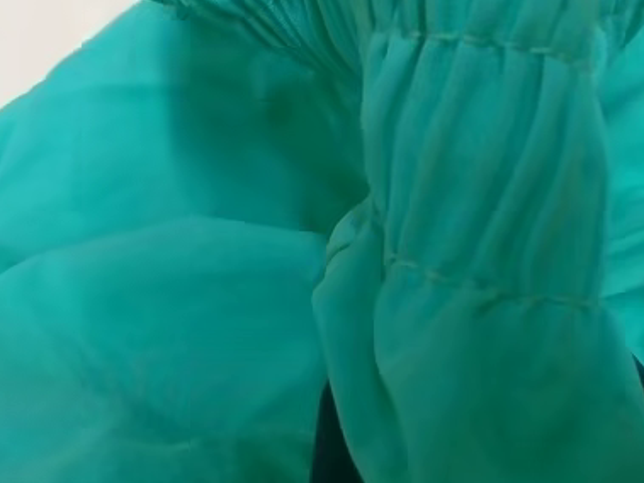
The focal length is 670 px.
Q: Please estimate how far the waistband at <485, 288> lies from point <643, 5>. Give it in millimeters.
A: 49
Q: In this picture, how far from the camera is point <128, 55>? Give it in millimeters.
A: 130
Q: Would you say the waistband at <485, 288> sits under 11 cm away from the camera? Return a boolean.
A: True
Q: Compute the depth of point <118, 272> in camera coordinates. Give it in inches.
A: 4.3
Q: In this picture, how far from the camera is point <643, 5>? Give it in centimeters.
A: 8.0
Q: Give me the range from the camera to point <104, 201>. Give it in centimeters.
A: 12.4
